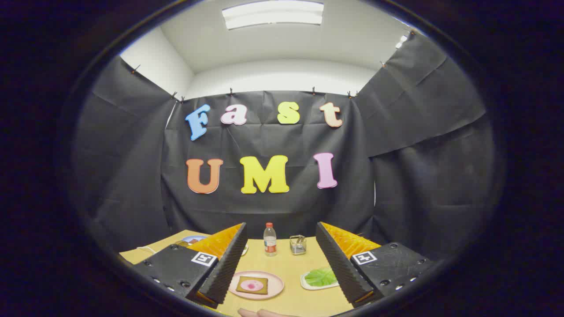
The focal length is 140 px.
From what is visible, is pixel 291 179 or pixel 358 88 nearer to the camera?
pixel 291 179

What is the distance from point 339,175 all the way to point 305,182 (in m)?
0.287

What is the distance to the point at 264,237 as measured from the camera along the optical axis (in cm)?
58.7

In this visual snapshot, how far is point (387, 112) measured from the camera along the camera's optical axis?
843 mm

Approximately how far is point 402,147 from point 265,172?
103.8 centimetres

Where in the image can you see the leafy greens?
(321, 276)

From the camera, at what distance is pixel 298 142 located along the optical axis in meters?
1.124

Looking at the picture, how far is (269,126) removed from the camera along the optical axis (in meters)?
1.123

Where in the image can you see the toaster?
[298, 245]

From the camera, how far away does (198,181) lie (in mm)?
940

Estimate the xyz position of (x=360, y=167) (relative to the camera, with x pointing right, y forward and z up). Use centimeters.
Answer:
(61.4, 106.5, -5.8)

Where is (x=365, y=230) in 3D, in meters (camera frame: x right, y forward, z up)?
(0.677, 0.935, -0.680)

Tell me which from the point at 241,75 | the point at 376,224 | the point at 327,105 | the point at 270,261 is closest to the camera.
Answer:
the point at 270,261

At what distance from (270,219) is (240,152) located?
61.4cm

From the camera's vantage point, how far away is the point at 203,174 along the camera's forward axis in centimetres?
96.5

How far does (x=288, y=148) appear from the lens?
110.2cm

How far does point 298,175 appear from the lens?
1066 mm

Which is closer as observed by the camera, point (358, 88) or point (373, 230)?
point (373, 230)

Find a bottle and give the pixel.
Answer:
[269, 240]

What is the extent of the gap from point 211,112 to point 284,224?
1.262 meters

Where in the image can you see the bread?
(252, 285)
